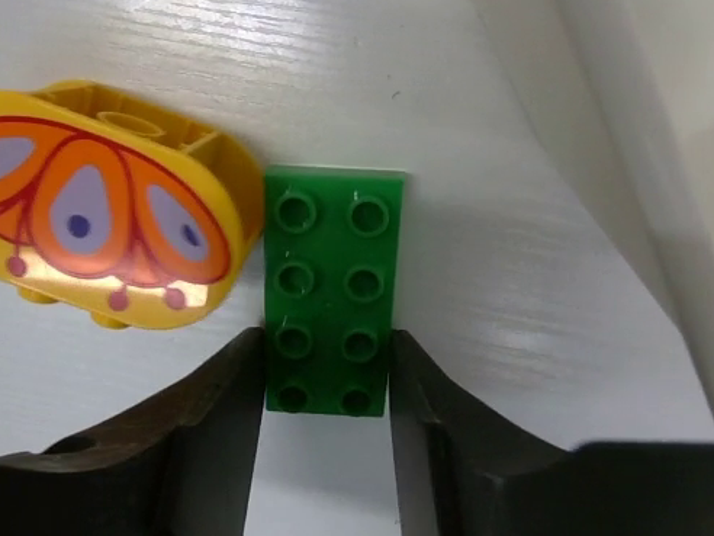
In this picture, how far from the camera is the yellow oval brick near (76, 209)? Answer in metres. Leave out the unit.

0.105

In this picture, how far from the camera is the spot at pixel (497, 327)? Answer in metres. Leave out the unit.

0.148

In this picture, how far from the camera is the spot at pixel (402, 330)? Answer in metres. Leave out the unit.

0.146

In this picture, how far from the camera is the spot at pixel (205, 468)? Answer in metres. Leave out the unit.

0.088

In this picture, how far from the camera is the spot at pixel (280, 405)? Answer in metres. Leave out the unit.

0.143

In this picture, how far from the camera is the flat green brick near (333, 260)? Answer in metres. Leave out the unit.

0.133

